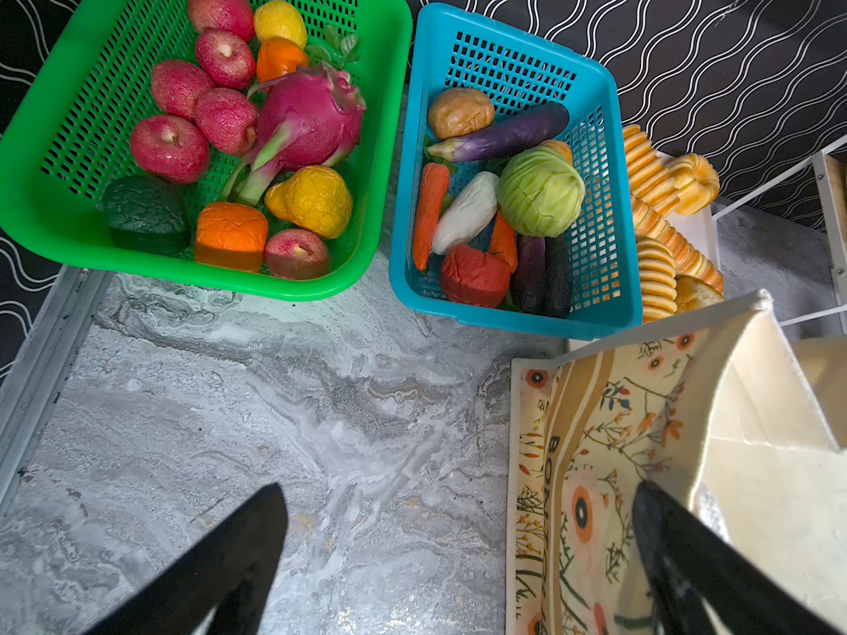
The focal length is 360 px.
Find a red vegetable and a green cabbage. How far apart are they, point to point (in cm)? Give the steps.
Red vegetable: at (476, 275), depth ≈ 36.6 cm
Green cabbage: at (540, 194), depth ≈ 37.9 cm
Difference across the image ≈ 10.5 cm
Depth difference = 37.9 − 36.6 = 1.3 cm
Straight-line distance = √(difference across the image² + depth difference²) = √(10.5² + 1.3²) = 10.6 cm
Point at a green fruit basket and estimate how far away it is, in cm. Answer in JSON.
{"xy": [62, 154], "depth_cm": 27.7}
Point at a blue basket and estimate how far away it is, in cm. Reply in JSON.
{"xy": [468, 52], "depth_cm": 45.1}
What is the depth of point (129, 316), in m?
0.328
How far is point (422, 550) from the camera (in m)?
0.344
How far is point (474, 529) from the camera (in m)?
0.363
